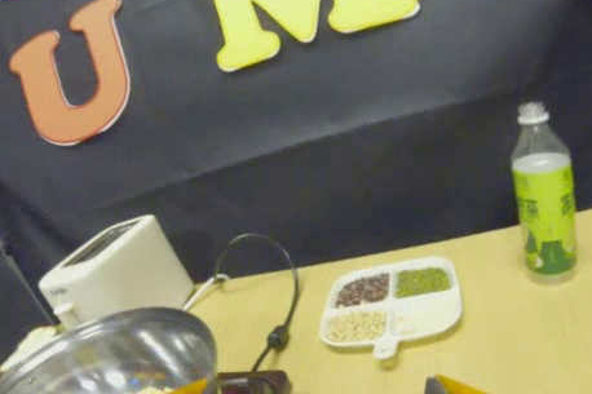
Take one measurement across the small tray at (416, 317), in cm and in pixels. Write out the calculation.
Actual size ≈ 16.5 cm
Edges: (321, 325), (460, 295)
Size in the image = √((460 - 321)² + (325 - 295)²) = 142 px
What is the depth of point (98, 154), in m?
0.75
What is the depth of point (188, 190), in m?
0.75
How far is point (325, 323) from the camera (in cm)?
47.9
